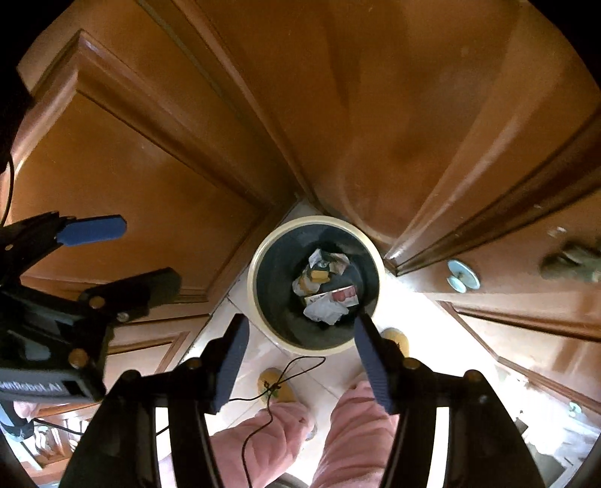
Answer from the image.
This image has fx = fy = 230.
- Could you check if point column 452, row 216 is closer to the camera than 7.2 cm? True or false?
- false
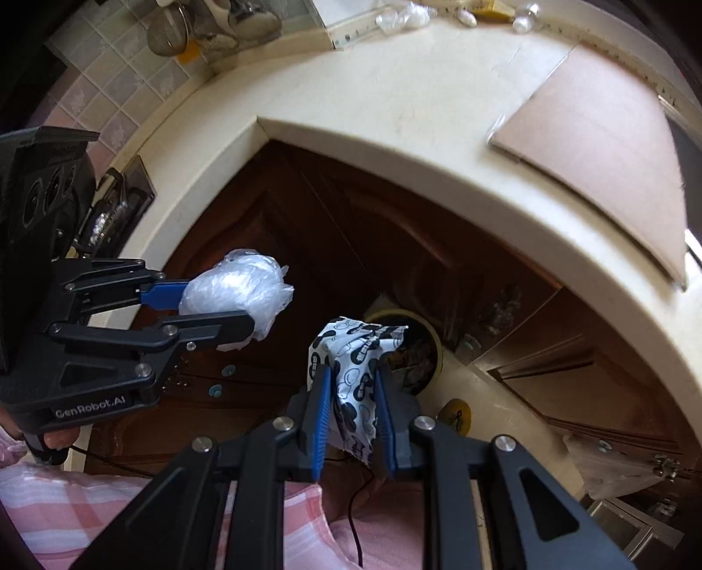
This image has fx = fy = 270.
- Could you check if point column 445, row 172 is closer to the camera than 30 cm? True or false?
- true
